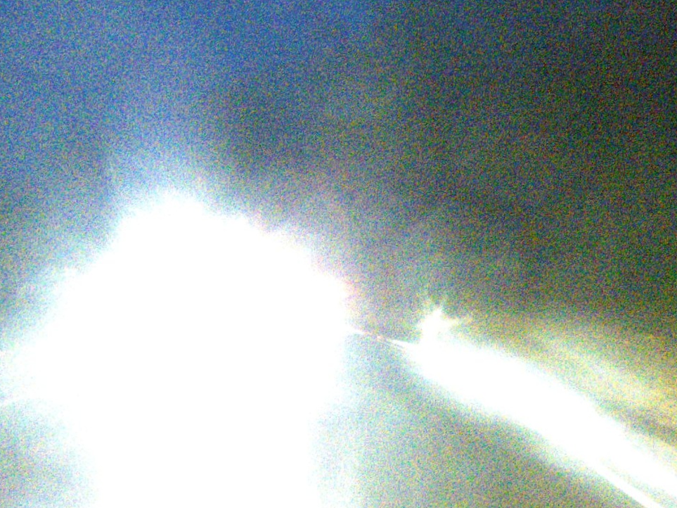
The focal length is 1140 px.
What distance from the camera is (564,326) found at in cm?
2637

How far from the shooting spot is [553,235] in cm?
3320

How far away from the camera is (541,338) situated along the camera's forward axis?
26834 mm

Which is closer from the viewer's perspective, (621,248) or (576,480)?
(576,480)

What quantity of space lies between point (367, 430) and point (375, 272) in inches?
2061

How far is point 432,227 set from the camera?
176 ft

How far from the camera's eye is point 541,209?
3385 centimetres

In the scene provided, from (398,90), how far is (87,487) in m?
34.1

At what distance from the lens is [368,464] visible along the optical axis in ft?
35.5

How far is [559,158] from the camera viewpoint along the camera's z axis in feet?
103

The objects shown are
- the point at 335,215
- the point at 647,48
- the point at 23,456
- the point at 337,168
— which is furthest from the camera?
the point at 335,215

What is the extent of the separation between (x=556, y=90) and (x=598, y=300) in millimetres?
5357

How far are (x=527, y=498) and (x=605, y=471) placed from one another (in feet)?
5.67

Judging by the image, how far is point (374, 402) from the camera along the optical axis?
17619 mm

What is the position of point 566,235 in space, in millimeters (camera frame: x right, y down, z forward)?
(6478, -511, 31901)

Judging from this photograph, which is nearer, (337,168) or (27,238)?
(337,168)

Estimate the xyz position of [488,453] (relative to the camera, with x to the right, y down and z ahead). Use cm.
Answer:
(156, 196, 1161)

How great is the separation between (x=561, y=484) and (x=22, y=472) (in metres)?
4.72

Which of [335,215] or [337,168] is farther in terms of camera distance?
[335,215]

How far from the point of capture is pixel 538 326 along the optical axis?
28036mm

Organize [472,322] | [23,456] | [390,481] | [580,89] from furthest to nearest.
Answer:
[472,322] → [580,89] → [23,456] → [390,481]

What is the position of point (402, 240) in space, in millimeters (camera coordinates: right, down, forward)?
(3525, -687, 62042)

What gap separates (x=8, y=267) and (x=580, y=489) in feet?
251
